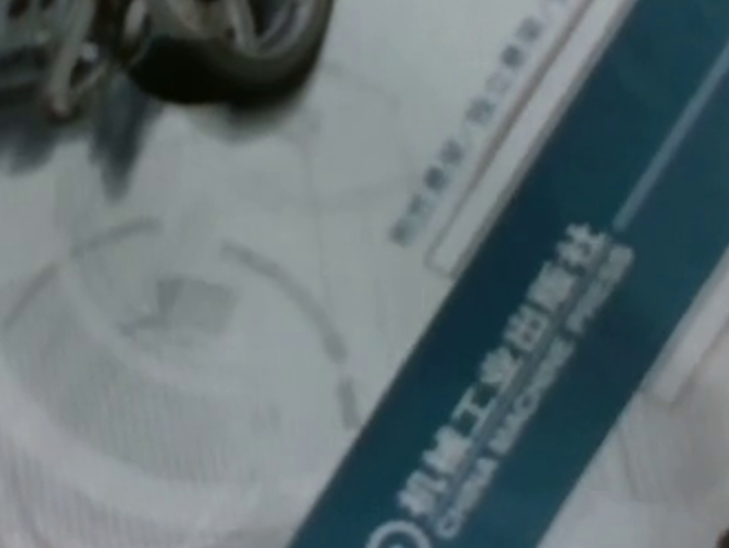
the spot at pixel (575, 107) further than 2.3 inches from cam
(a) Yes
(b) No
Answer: a
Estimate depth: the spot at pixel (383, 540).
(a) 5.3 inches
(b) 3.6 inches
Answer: a
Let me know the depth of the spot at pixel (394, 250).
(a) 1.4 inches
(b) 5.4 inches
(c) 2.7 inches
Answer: b
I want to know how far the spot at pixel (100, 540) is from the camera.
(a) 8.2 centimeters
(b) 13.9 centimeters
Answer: b
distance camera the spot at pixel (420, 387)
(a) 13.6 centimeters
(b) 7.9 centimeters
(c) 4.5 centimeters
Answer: a
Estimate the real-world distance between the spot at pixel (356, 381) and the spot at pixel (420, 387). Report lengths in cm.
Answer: 0.7 centimeters
